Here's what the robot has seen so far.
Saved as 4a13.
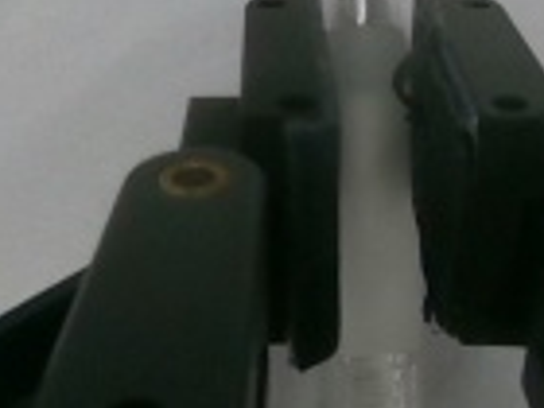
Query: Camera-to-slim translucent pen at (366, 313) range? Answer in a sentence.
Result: The distance between the lens and the slim translucent pen at (366, 313) is 0.098 m.
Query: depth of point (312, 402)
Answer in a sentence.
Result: In this image, the depth of point (312, 402) is roughly 0.101 m.
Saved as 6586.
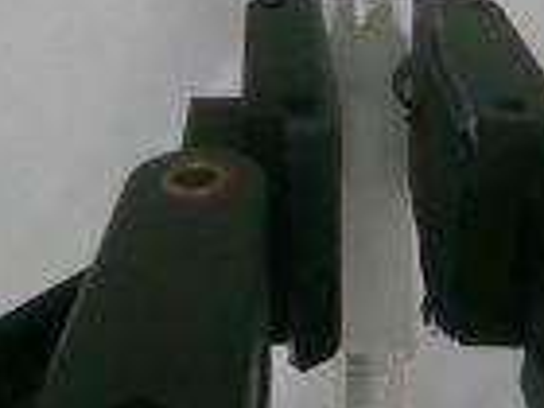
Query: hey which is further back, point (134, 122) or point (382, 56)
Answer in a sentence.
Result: Of point (134, 122) and point (382, 56), the more distant from the viewpoint is point (134, 122).
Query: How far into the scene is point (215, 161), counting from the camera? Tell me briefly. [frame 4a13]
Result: Point (215, 161) sits 0.081 m from the camera.
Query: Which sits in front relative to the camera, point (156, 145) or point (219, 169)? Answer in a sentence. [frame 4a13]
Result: Looking at point (156, 145) and point (219, 169), the camera sits closer to point (219, 169).
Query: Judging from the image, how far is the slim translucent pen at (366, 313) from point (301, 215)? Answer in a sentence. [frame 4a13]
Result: The distance from the slim translucent pen at (366, 313) to point (301, 215) is 0.020 m.
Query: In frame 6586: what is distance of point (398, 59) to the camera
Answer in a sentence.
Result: The estimated depth of point (398, 59) from the camera is 0.097 m.
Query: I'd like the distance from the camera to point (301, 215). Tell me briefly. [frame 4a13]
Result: Point (301, 215) sits 0.083 m from the camera.
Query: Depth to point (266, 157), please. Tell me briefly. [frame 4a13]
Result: In camera coordinates, point (266, 157) has a depth of 0.083 m.
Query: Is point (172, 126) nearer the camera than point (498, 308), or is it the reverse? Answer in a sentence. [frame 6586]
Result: Between point (172, 126) and point (498, 308), the one closer to the camera is point (498, 308).
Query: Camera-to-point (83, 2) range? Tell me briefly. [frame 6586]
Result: In camera coordinates, point (83, 2) has a depth of 0.202 m.
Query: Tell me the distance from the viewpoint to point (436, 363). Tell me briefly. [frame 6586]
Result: The scene depth at point (436, 363) is 0.179 m.
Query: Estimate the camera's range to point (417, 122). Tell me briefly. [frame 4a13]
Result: The distance from the camera to point (417, 122) is 0.095 m.
